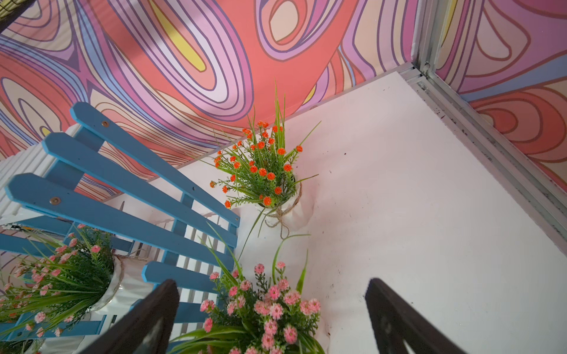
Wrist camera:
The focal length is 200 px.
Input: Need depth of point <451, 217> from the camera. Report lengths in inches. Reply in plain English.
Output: Roughly 10.9in from the viewpoint.
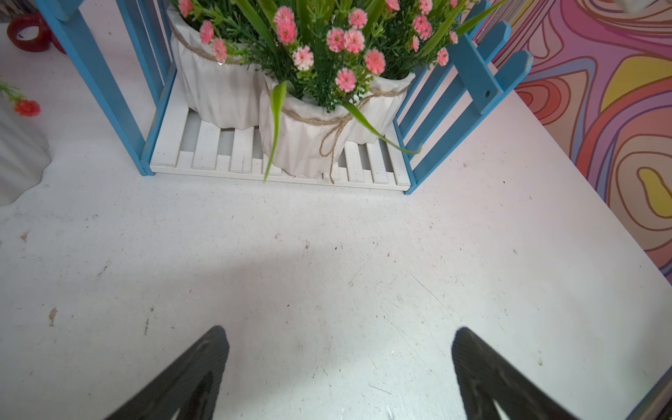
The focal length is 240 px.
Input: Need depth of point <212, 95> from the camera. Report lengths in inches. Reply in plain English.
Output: Roughly 8.4in from the viewpoint.
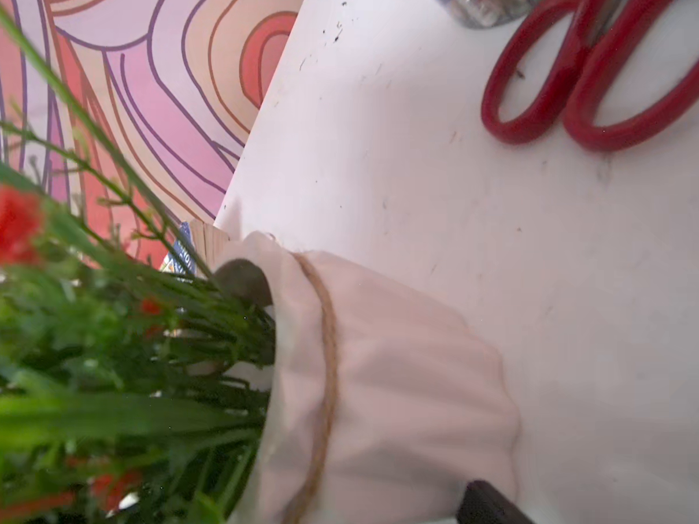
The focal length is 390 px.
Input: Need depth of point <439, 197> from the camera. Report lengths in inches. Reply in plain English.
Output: Roughly 6.8in from the viewpoint.
